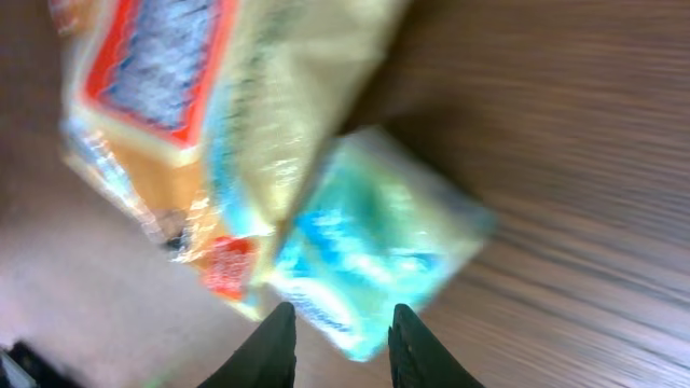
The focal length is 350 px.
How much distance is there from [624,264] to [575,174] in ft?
0.104

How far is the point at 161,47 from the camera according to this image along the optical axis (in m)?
0.124

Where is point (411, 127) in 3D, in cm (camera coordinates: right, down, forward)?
(2.5, -2.3, 12.5)

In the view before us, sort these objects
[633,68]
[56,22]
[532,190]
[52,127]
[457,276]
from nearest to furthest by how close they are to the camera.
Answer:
[633,68]
[532,190]
[457,276]
[56,22]
[52,127]

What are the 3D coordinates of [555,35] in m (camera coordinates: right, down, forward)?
(0.060, -0.044, 0.097)

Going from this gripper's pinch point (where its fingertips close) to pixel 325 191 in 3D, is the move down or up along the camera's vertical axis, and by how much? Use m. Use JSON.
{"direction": "up", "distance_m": 0.035}

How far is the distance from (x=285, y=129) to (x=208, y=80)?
0.104 ft

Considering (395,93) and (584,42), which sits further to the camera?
(395,93)

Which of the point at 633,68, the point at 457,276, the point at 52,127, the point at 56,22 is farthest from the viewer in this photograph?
the point at 52,127

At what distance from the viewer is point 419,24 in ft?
0.373

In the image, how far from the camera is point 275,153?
0.125 m

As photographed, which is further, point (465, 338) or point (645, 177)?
point (465, 338)

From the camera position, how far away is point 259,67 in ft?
0.360

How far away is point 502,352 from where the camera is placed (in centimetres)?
13.3

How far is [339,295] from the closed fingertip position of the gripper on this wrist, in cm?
3.2

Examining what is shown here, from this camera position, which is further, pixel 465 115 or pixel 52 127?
pixel 52 127

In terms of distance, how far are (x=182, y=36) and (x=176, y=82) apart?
0.016m

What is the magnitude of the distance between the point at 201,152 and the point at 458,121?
0.298 ft

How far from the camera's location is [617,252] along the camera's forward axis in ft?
0.346

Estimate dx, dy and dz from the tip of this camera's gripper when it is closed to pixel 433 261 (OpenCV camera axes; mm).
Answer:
(28, -14, 13)

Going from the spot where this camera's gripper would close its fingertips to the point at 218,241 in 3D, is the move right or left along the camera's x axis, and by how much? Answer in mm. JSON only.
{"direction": "left", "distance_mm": 48}

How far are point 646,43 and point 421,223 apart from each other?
74 millimetres

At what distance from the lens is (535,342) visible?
0.413 feet

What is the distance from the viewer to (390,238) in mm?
112

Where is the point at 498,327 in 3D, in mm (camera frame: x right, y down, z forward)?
(59, 51, 131)

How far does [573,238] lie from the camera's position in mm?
110

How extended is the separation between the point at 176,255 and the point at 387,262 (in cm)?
8.6
